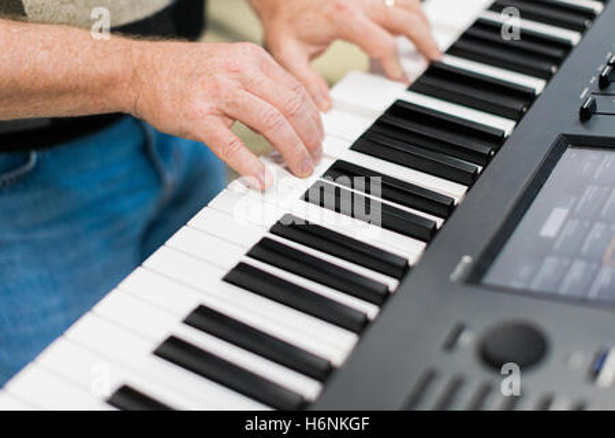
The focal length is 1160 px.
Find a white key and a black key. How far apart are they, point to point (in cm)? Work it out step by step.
White key: pixel (201, 340), depth ≈ 64.3 cm
Black key: pixel (228, 374), depth ≈ 62.5 cm
Offset across the image ≈ 2.3 cm
Depth offset = 64.3 - 62.5 = 1.8 cm
Total distance = √(offset across the image² + depth offset²) = √(2.3² + 1.8²) = 2.9 cm
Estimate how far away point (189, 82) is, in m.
0.752
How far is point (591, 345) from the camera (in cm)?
61.6
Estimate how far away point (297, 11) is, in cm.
89.5
